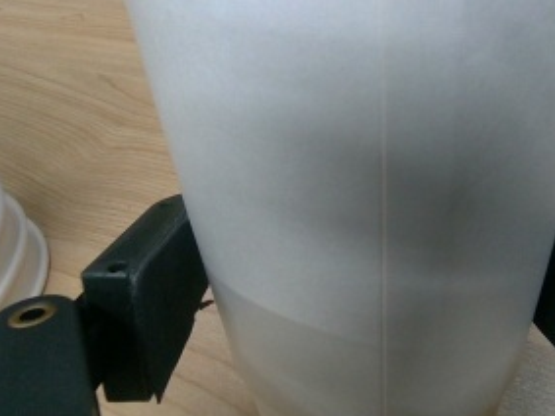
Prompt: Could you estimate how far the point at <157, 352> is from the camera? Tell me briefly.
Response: From the viewpoint of this photo, the point at <157, 352> is 7.4 centimeters away.

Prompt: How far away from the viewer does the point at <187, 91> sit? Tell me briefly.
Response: The point at <187, 91> has a depth from the camera of 5.6 centimeters.

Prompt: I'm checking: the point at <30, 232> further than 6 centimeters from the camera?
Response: yes

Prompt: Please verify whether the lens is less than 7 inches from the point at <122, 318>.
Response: yes

